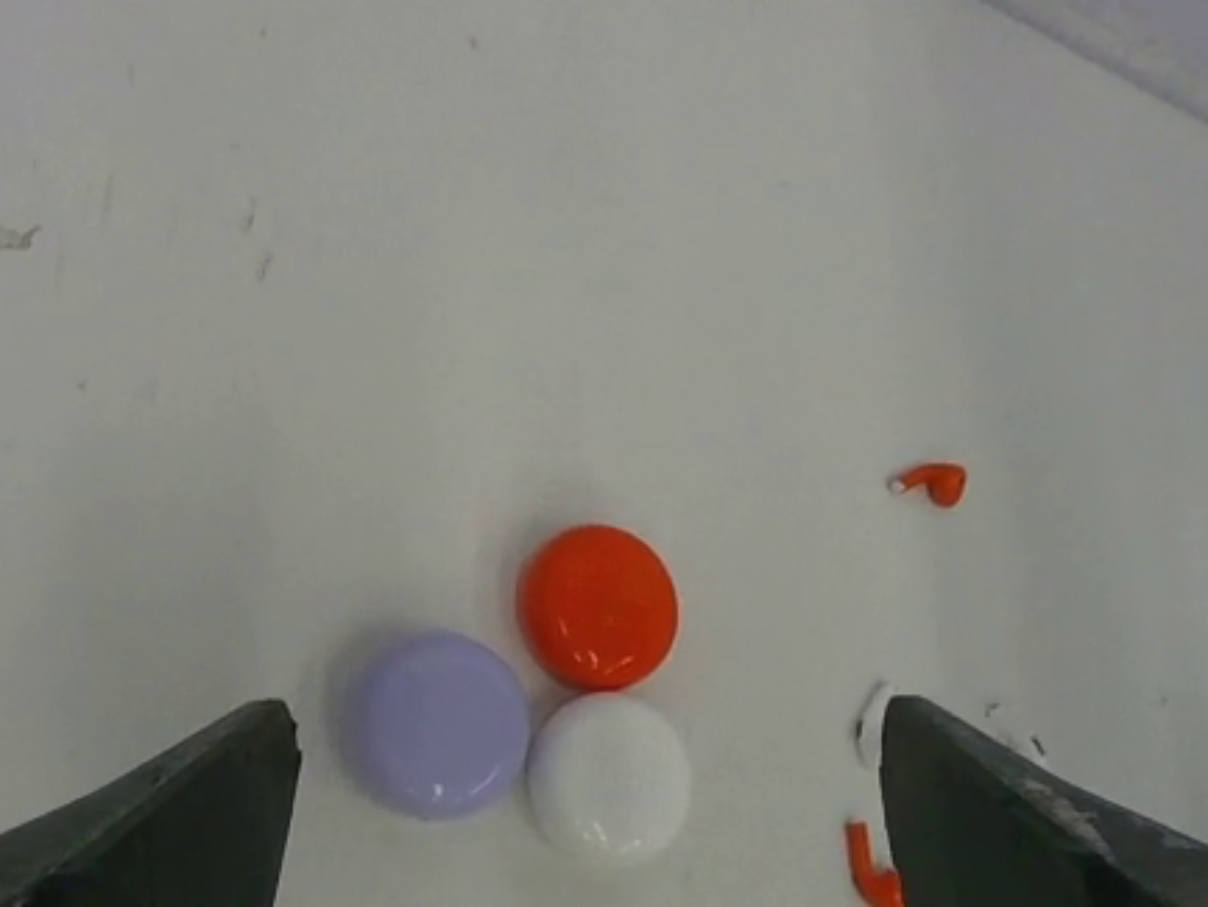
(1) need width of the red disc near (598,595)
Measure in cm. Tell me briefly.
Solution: 4.7 cm, roughly.
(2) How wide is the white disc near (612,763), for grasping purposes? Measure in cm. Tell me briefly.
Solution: Probably around 4.7 cm.
